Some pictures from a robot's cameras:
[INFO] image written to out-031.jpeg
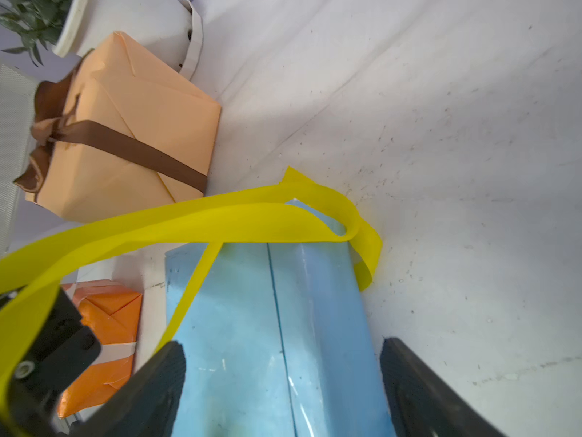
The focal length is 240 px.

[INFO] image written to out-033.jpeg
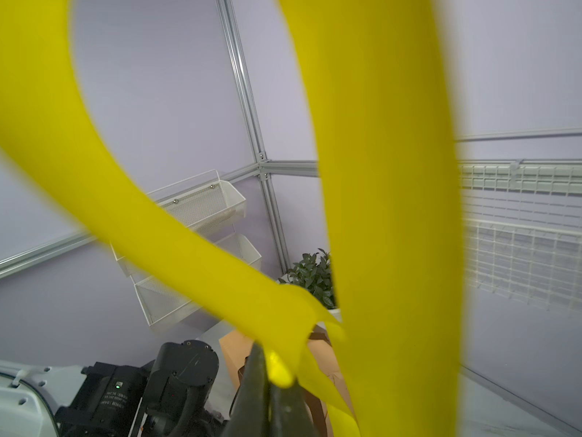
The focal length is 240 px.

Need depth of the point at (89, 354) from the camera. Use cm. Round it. 59 cm
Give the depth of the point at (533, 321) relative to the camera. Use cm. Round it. 43 cm
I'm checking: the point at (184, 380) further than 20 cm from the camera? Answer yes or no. yes
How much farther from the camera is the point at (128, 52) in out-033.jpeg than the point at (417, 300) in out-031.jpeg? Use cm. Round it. 38 cm
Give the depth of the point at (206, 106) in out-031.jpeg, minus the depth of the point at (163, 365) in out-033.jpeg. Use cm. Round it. 5 cm
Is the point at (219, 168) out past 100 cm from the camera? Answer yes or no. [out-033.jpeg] no
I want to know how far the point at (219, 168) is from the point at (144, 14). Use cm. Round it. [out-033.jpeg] 39 cm
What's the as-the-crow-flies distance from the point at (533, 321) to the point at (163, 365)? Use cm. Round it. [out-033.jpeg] 55 cm
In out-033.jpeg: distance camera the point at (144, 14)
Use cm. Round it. 55 cm
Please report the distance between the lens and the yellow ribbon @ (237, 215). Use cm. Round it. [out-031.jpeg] 12 cm
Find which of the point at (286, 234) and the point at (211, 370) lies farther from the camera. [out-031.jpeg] the point at (211, 370)
